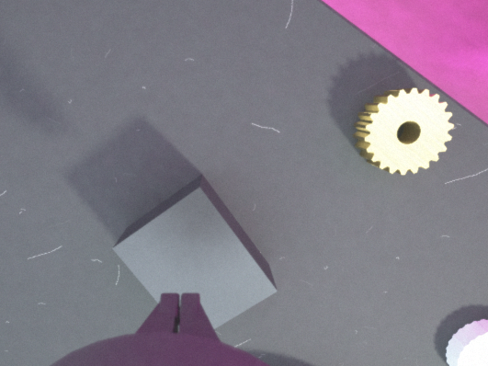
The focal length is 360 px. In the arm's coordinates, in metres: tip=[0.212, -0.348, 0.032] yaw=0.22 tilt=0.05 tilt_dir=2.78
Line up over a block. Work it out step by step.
Block: pixel (197, 254)
Spot straight below the gripper: (187, 265)
Offset right in the image: about 0.005 m
Offset up in the image: about 0.006 m
Image right, in the arm's axes = (cos(yaw), sin(yaw)) = (cos(0.22), sin(0.22)) = (0.976, 0.218)
Image up, in the arm's axes = (-sin(yaw), cos(yaw)) = (-0.218, 0.976)
Move = offset right * image right + offset up * image up = 0.005 * (0.976, 0.218) + 0.006 * (-0.218, 0.976) = (0.004, 0.007) m
New position = tip + move = (0.212, -0.348) + (0.004, 0.007) = (0.216, -0.341) m
Length of the move = sqrt(0.004^2 + 0.007^2) = 0.008 m
Lined up before the move (within 0.02 m)? 0.008 < 0.02, so yes
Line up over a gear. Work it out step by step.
Gear: pixel (414, 134)
Spot straight below the gripper: (187, 265)
Offset right in the image: about 0.117 m
Offset up in the image: about 0.066 m
Image right, in the arm's axes = (cos(yaw), sin(yaw)) = (cos(0.22), sin(0.22)) = (0.976, 0.218)
Image up, in the arm's axes = (-sin(yaw), cos(yaw)) = (-0.218, 0.976)
Move = offset right * image right + offset up * image up = 0.117 * (0.976, 0.218) + 0.066 * (-0.218, 0.976) = (0.100, 0.090) m
New position = tip + move = (0.212, -0.348) + (0.100, 0.090) = (0.312, -0.258) m
Length of the move = sqrt(0.100^2 + 0.090^2) = 0.135 m
Lined up before the move (within 0.02 m)? 0.135 >= 0.02, so no
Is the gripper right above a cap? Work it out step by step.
Cap: pixel (473, 355)
Spot straight below the gripper: (187, 265)
Offset right in the image: about 0.172 m
Offset up in the image: about -0.067 m
Image right, in the arm's axes = (cos(yaw), sin(yaw)) = (cos(0.22), sin(0.22)) = (0.976, 0.218)
Image up, in the arm's axes = (-sin(yaw), cos(yaw)) = (-0.218, 0.976)
Move = offset right * image right + offset up * image up = 0.172 * (0.976, 0.218) + (-0.067) * (-0.218, 0.976) = (0.182, -0.028) m
New position = tip + move = (0.212, -0.348) + (0.182, -0.028) = (0.394, -0.376) m
Length of the move = sqrt(0.182^2 + (-0.028)^2) = 0.184 m
Lined up (within 0.02 m)? 0.184 >= 0.02, so no
